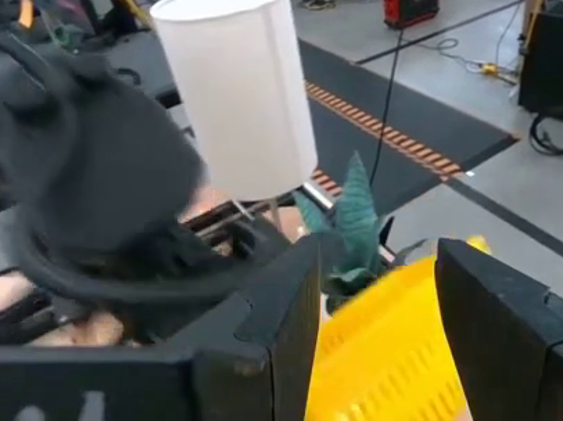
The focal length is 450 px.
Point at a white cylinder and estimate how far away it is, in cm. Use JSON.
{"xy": [225, 21], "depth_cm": 46.3}
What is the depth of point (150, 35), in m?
1.311
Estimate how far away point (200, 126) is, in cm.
55.4
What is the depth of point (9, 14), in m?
3.099
